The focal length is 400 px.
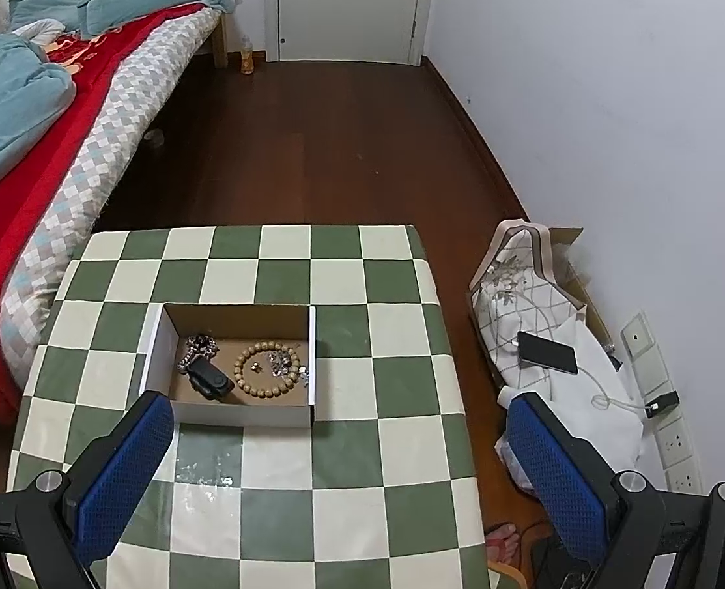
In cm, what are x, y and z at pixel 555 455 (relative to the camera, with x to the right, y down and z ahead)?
(4.8, 4.0, 8.5)

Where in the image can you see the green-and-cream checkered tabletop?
(277, 522)

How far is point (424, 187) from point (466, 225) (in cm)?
21.9

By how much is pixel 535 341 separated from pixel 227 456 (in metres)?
0.65

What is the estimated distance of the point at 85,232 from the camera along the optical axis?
0.60 meters

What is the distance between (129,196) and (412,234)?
1.12m

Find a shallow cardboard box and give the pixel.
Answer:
[238,414]

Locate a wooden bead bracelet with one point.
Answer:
[248,378]

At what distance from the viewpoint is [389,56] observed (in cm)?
207.6

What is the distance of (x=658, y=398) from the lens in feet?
2.00

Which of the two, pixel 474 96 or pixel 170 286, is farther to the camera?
pixel 474 96

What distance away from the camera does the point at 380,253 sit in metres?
0.58

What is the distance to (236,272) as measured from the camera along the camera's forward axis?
0.54 metres

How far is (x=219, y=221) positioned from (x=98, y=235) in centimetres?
65.6

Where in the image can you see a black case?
[212,382]

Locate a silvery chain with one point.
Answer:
(199, 346)

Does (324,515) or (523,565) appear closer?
(324,515)

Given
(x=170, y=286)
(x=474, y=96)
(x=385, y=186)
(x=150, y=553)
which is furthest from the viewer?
(x=474, y=96)

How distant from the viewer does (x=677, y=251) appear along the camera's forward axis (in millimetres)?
625

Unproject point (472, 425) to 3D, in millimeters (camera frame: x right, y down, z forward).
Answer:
(261, 308, 890)

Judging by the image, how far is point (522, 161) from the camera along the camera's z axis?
1.24 m

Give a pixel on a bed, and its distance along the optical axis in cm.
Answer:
[17,202], 51.2 cm

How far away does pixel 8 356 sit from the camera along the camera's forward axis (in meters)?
0.42
